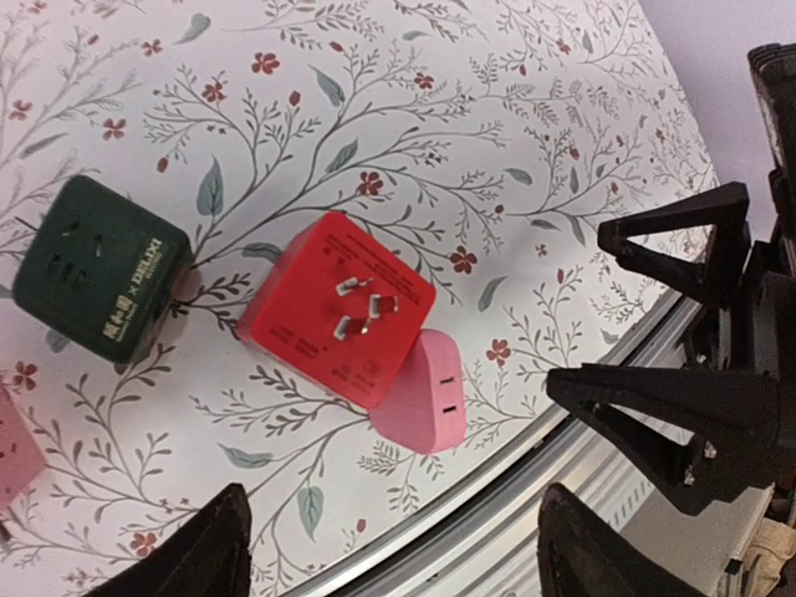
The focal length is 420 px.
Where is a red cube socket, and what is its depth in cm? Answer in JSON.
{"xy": [336, 312], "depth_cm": 15.9}
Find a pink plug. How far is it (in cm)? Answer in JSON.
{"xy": [424, 399], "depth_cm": 17.4}
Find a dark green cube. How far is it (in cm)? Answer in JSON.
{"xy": [100, 266], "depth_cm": 12.6}
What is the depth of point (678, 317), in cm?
37.4
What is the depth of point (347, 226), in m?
0.164
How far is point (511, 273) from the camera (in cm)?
27.5
